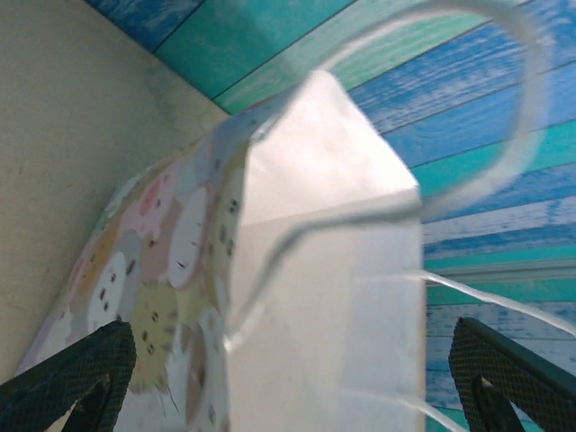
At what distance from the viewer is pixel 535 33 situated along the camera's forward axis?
0.352m

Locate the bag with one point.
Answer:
(333, 270)

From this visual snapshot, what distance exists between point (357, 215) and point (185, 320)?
0.163 meters

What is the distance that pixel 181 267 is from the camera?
0.165 metres

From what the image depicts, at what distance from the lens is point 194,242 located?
0.163 m

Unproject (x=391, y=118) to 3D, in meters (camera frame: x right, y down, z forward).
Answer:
(0.140, -0.135, 0.484)

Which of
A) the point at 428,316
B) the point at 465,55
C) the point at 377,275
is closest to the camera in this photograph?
the point at 377,275

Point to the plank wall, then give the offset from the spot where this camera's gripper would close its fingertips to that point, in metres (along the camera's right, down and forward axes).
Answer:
(504, 225), offset (0.421, -0.015, 0.588)

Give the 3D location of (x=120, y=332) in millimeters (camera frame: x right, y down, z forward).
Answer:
(-43, 30, 89)

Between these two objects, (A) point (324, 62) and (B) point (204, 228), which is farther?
(A) point (324, 62)

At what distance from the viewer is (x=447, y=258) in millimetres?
858

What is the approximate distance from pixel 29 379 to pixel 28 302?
0.927ft

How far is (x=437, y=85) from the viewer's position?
0.424 metres

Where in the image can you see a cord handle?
(526, 135)

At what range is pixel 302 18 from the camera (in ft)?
1.227

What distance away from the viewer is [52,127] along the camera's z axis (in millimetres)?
323

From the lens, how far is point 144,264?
0.191m

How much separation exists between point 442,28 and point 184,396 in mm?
402

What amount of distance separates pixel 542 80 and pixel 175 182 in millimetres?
425
